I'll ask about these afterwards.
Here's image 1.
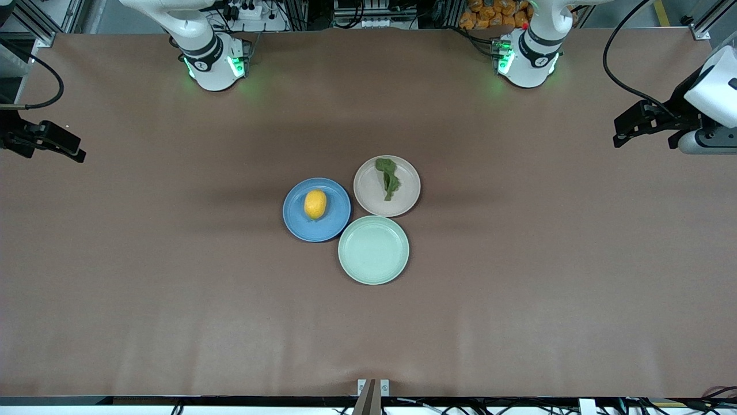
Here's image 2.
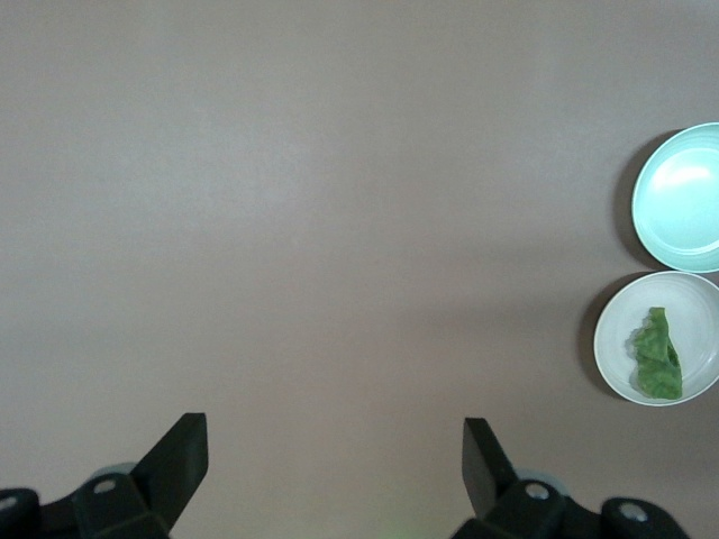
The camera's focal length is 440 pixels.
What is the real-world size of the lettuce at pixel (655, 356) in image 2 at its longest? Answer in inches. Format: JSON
{"value_in": 5.2}
